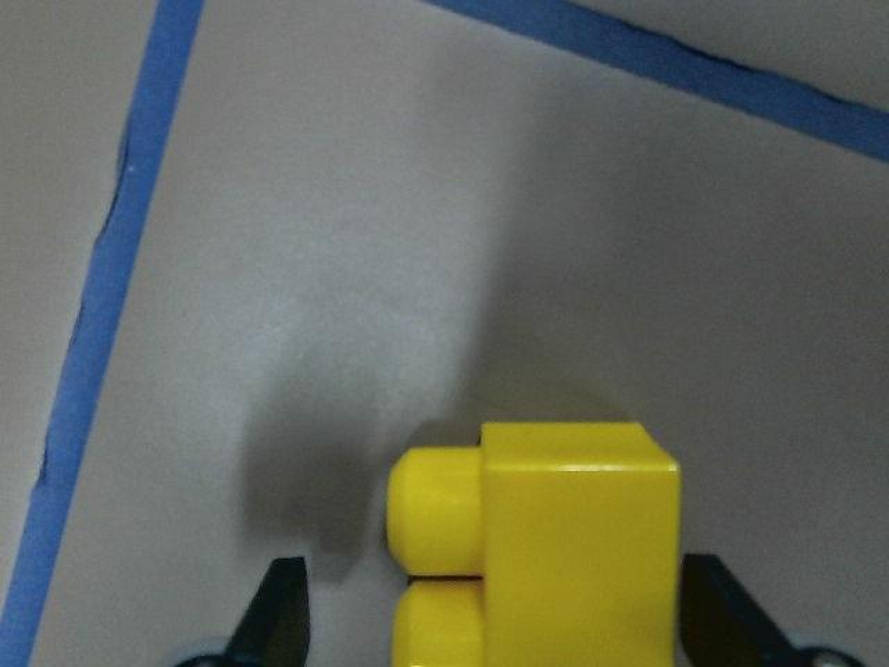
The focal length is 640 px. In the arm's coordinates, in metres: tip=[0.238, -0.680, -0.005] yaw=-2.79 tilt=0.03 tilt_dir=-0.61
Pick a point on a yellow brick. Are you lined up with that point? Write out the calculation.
Yellow brick: pixel (577, 544)
Spot straight below the gripper: (498, 567)
Gap right in the image ~ 0.014 m
Gap up in the image ~ 0.020 m
Image right, in the arm's axes = (cos(yaw), sin(yaw)) = (cos(-2.79), sin(-2.79)) = (-0.939, -0.344)
Image up, in the arm's axes = (-sin(yaw), cos(yaw)) = (0.344, -0.939)
Move = gap right * image right + gap up * image up = 0.014 * (-0.939, -0.344) + 0.020 * (0.344, -0.939) = (-0.006, -0.024) m
Goal = tip + move = (0.238, -0.680) + (-0.006, -0.024) = (0.232, -0.704) m
Length of the move = sqrt((-0.006)**2 + (-0.024)**2) = 0.025 m
Lined up (within 0.02 m)? 0.025 >= 0.02, so no
